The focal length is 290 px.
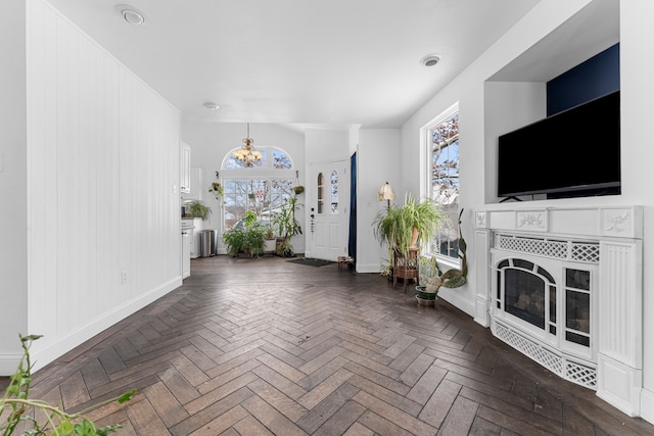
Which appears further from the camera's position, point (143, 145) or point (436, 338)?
point (143, 145)

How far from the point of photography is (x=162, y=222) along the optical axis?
3.43 metres

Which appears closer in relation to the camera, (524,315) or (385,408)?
(385,408)

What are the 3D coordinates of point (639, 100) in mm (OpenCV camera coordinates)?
(1548, -583, 1462)

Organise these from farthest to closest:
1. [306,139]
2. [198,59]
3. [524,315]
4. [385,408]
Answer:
[306,139]
[198,59]
[524,315]
[385,408]

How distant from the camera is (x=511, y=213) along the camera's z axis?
2.16m

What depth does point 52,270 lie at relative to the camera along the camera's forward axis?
1.96 m

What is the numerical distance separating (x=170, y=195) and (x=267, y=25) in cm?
238

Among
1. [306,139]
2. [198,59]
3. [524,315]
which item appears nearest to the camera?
[524,315]

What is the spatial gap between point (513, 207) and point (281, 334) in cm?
198

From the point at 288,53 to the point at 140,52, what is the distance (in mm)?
1245

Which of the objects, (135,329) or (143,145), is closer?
(135,329)

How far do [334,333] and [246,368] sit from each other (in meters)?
0.75

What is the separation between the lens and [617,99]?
161 cm

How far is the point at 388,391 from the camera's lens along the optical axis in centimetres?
162

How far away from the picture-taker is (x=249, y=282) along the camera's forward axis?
400cm

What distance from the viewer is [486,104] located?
2.53 metres

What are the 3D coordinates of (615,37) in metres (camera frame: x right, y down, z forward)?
(1.90, -1.19, 1.94)

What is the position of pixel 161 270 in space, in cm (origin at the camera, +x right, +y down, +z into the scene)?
(-189, 60, 337)

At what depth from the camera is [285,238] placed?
6.70 meters

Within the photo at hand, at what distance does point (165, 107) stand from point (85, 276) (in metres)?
2.12

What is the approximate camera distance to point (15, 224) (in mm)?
1805

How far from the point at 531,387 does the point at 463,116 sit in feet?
7.44
